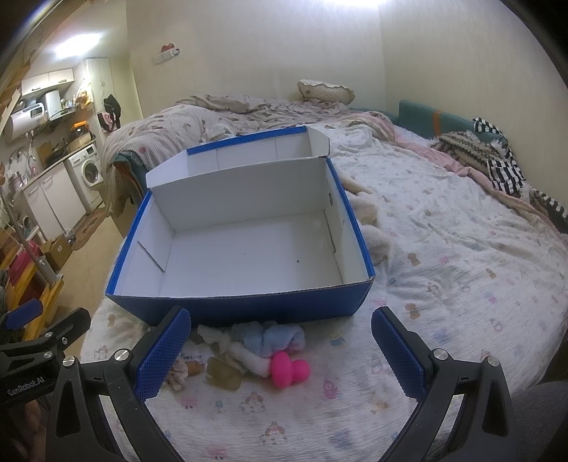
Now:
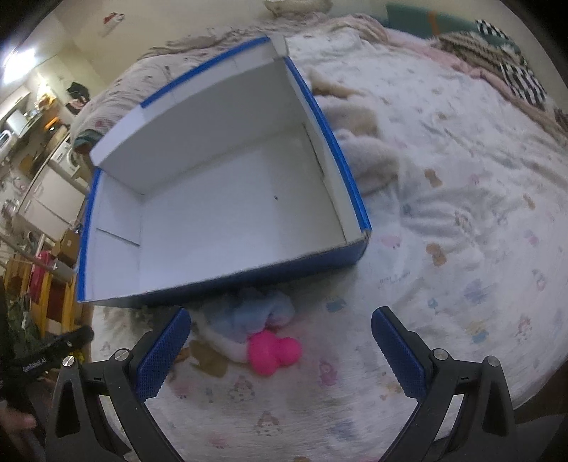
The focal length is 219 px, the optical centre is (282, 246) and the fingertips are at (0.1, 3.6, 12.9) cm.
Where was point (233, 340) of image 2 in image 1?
[258, 356]
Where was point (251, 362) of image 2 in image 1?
[271, 376]
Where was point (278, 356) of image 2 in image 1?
[292, 373]
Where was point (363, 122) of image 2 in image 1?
[367, 215]
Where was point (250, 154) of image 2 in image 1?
[275, 224]
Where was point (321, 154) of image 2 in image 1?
[337, 231]
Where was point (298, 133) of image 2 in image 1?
[318, 216]
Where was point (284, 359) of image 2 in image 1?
[296, 376]
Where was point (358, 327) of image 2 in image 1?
[354, 356]
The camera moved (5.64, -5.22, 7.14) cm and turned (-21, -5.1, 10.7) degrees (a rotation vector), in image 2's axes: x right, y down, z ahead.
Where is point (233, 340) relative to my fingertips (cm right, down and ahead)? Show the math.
Same point in image 1: (258, 356)
Lens distortion: small
Without the rotation = (258, 356) rotated by (21, 5.1, -10.7) degrees = (291, 268)
Shift in y = 268 - 340 = -72 px
Pixels from centre = 268 - 246 = 22 px
Depth = (focal length × move down - pixels from centre × move ahead) / shift = (219 × (-5.22) - 22 × 7.14) / (-72) = (-1143.18 - 157.08) / (-72) = -1300.26 / (-72) = 18.1 cm
Right of the camera ≈ -4.4 cm
Down from the camera ≈ 8.5 cm
Offset = (right, down, depth) - fingertips = (-4.4, 8.5, 18.1) - (0.1, 3.6, 12.9) = (-4.5, 4.9, 5.2) cm
Between the fingers? no
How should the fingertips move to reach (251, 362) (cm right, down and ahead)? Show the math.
Same point in image 1: (271, 376)
Lens distortion: large, but it has little effect on this depth
Without the rotation = (271, 376) rotated by (21, 5.1, -10.7) degrees = (305, 282)
Shift in y = 282 - 362 = -80 px
Pixels from centre = 282 - 246 = 36 px
Depth = (focal length × move down - pixels from centre × move ahead) / shift = (219 × (-5.22) - 36 × 7.14) / (-80) = (-1143.18 - 257.04) / (-80) = -1400.22 / (-80) = 17.5 cm
Right of the camera ≈ -2.7 cm
Down from the camera ≈ 10.4 cm
Offset = (right, down, depth) - fingertips = (-2.7, 10.4, 17.5) - (0.1, 3.6, 12.9) = (-2.8, 6.8, 4.6) cm
Between the fingers? no
